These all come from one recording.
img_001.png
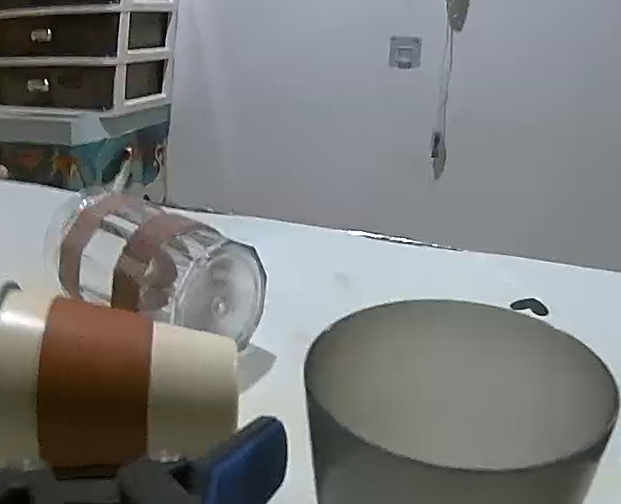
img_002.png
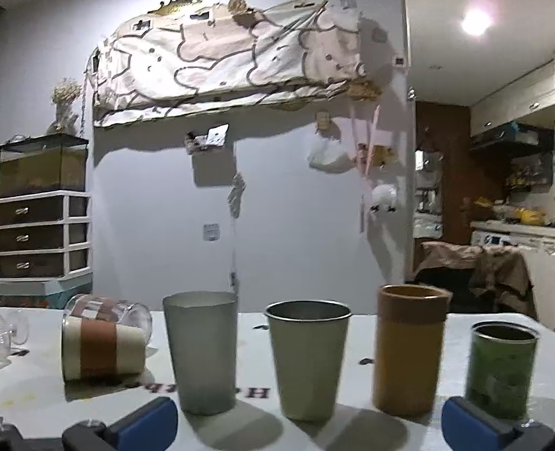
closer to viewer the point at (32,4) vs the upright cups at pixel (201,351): The upright cups at pixel (201,351).
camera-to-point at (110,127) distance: 1.35 m.
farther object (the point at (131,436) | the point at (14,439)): The point at (131,436).
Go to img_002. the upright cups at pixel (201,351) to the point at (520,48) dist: 2.42 m.
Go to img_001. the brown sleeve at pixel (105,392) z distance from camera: 0.23 m.
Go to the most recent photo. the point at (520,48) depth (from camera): 1.91 m.
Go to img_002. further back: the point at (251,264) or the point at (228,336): The point at (251,264).
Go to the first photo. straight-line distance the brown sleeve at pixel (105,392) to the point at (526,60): 0.95 m.
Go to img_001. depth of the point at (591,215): 1.03 m.
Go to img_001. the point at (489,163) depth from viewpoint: 1.07 m.
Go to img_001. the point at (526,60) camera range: 0.99 m.
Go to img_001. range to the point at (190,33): 1.19 m.
